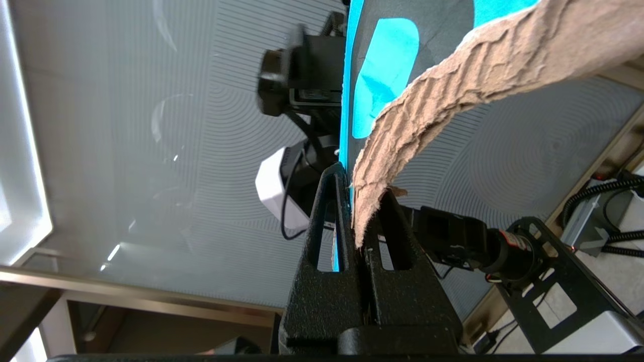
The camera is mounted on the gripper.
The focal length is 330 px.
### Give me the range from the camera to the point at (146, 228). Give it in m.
0.887 metres

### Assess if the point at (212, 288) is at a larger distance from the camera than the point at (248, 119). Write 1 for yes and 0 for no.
1

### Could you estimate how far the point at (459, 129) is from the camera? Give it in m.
0.812 metres

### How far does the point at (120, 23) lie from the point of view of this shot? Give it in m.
0.646 metres

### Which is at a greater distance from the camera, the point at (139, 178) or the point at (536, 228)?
the point at (139, 178)

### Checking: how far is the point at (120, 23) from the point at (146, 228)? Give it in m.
0.517 metres

